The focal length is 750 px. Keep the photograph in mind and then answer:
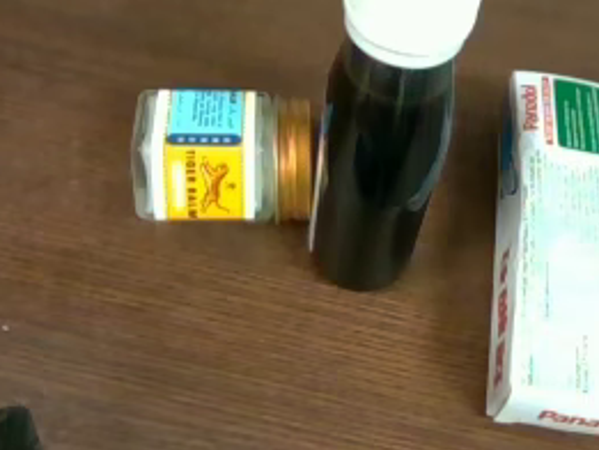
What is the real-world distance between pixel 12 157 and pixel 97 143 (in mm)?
26

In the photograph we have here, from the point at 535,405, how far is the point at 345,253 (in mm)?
69

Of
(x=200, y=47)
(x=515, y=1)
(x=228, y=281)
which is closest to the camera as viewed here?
(x=228, y=281)

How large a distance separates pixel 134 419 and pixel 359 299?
0.237 ft

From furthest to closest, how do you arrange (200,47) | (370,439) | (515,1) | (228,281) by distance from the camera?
(515,1) → (200,47) → (228,281) → (370,439)

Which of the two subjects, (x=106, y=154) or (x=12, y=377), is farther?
(x=106, y=154)

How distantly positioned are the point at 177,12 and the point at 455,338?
0.170 metres

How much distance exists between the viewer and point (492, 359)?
21.7cm

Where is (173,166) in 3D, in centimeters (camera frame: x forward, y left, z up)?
(21.7, 3.5, 1.7)

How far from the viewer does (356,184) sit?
0.197 m

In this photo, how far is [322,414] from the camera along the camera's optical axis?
0.215 metres

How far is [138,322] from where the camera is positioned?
8.97 inches

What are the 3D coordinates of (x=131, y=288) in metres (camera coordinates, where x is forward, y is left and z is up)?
(0.234, 0.049, -0.018)

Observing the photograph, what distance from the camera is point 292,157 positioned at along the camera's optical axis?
0.221 meters

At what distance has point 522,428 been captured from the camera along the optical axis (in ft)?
0.702

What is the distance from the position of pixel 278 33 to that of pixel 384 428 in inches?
6.39

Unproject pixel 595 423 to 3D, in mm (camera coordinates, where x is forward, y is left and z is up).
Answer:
(197, -81, -55)

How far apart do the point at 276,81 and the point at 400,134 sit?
0.114 metres

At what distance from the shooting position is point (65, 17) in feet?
0.969

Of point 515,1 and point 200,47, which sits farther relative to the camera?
point 515,1

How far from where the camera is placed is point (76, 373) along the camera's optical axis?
0.718 feet

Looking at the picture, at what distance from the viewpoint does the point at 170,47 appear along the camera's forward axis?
0.954 feet

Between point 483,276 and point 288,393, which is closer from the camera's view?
point 288,393
